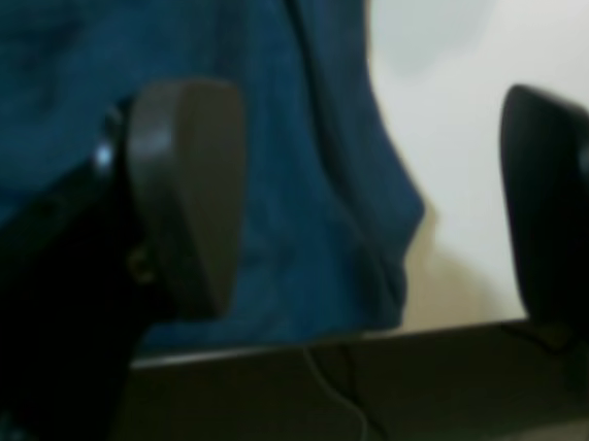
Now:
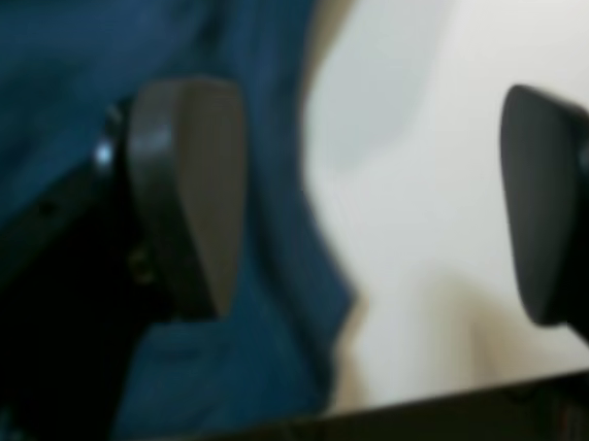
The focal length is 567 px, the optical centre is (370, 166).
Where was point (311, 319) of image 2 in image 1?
[379, 229]
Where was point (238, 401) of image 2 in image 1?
[299, 313]
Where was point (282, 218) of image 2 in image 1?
[344, 119]
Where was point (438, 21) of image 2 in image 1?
out of view
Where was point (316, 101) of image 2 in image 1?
out of view
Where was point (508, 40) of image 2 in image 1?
out of view
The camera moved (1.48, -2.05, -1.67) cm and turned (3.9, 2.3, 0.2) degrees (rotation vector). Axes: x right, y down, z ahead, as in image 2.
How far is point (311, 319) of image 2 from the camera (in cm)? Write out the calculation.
Same point in image 1: (379, 229)
Lens distortion: small
Corrected for the turn = (379, 229) rotated by (-3.9, -2.3, -0.2) degrees = (356, 268)
Disparity in y = 268 - 319 = -51 px
Pixels from centre = 268 - 166 = 102 px
Depth = (focal length * move down - pixels from centre * move ahead) / disparity = (567 * (-2.05) - 102 * (-1.67)) / (-51) = (-1162.35 - (-170.34)) / (-51) = -992.01 / (-51) = 19.5 cm
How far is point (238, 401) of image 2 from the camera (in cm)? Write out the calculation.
Same point in image 1: (299, 313)
Lens distortion: small
Corrected for the turn = (299, 313) rotated by (-3.9, -2.3, -0.2) degrees = (275, 356)
Disparity in y = 356 - 401 = -45 px
Pixels from centre = 356 - 166 = 190 px
Depth = (focal length * move down - pixels from centre * move ahead) / disparity = (567 * (-2.05) - 190 * (-1.67)) / (-45) = (-1162.35 - (-317.3)) / (-45) = -845.05 / (-45) = 18.8 cm
